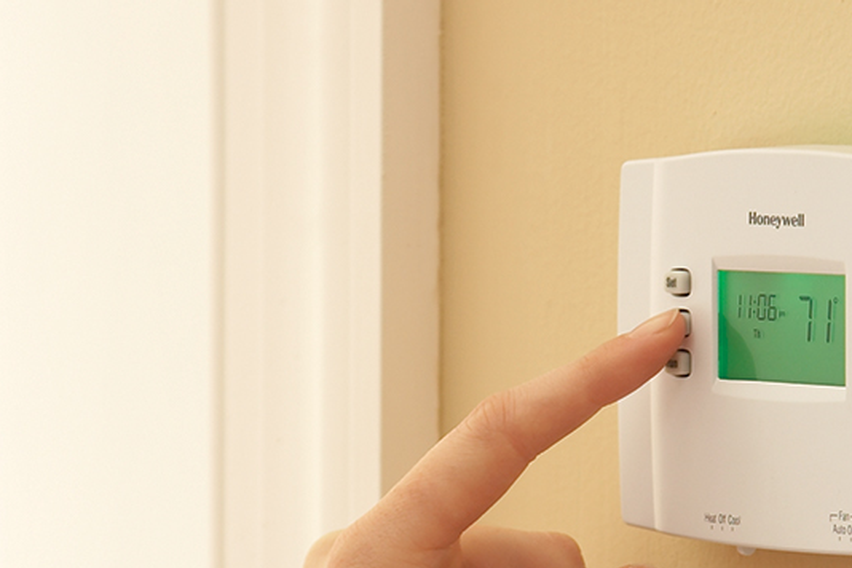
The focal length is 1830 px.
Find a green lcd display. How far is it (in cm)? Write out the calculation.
Position in the image: (782, 327)
Edge pixels: (720, 316), (844, 339)
Apparent size = √((844 − 720)² + (339 − 316)²) = 126 px
Physical size ≈ 3.1 cm
Depth = focal length × physical size / apparent size = 1830 × 3.1 / 126 = 45.0 cm
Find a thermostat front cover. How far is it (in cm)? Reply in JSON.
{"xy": [835, 350], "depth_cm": 44.7}
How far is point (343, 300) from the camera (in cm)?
59.0
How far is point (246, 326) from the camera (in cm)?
60.9
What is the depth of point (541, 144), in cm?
55.4
